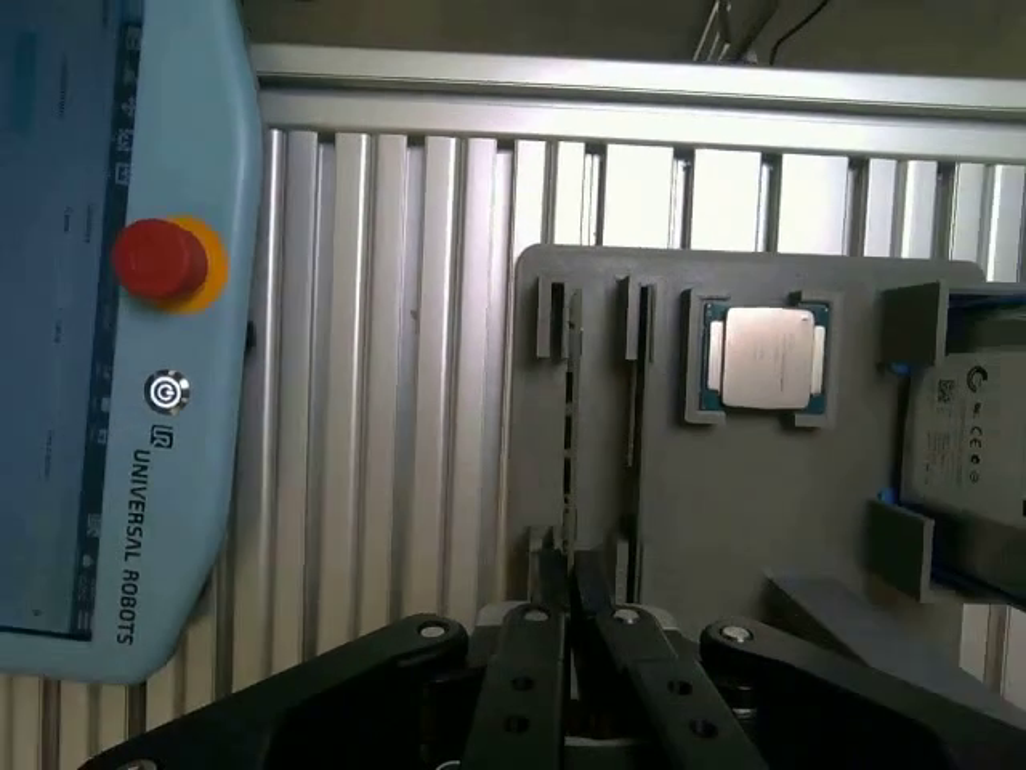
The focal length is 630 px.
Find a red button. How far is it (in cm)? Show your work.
Position in the image: (157, 257)
Edges: (161, 220), (161, 299)
Apparent span = 299 − 220 = 79 px
Physical span ≈ 2.8 cm
Distance = focal length × physical span / apparent span = 630 × 2.8 / 79 = 22.3 cm
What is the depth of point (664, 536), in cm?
28.1
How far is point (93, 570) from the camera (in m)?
0.25
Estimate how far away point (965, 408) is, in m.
0.24
